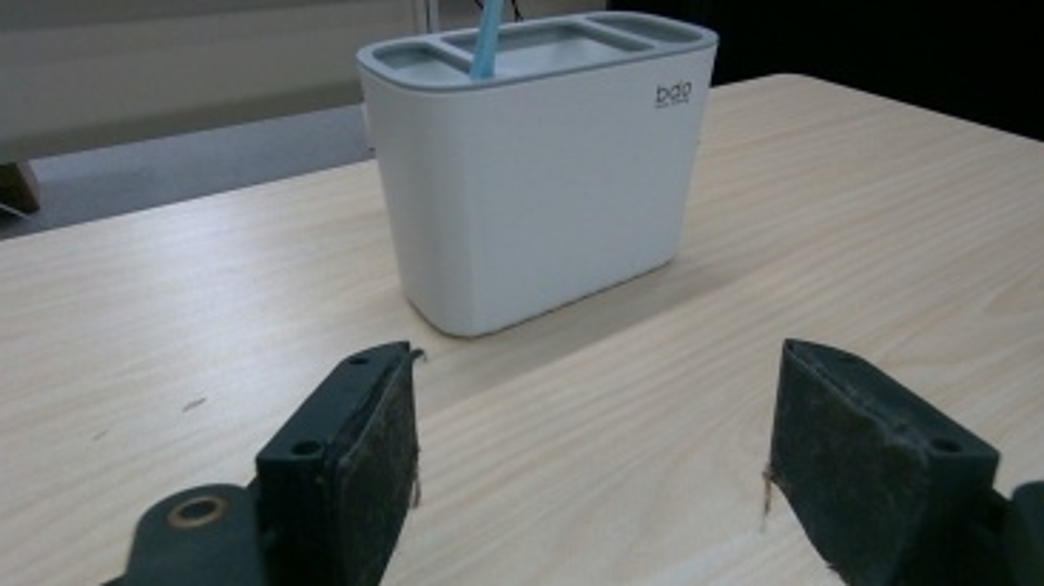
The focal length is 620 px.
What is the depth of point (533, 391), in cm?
25.3
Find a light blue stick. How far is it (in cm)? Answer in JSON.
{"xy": [490, 38], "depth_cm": 21.0}
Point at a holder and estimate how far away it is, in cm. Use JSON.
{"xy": [544, 169], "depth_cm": 24.2}
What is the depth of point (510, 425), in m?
0.238
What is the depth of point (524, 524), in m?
0.202
